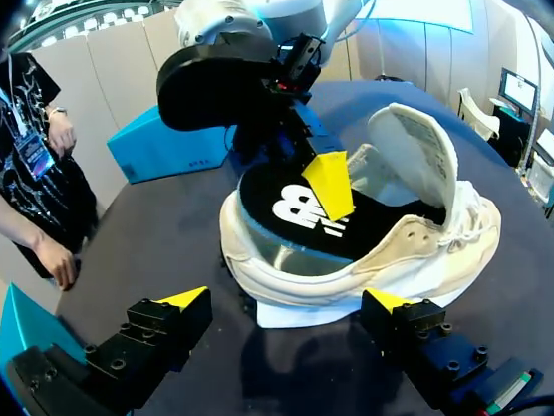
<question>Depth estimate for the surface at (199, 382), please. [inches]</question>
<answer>It's about 5.6 in away.</answer>
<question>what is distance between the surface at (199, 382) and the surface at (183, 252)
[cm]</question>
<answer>17.1 cm</answer>
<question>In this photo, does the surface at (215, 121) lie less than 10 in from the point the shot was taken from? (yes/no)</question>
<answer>Yes.</answer>
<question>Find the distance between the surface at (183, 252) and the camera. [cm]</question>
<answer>Approximately 26.5 cm.</answer>
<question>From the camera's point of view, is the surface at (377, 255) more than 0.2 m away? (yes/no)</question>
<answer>No.</answer>
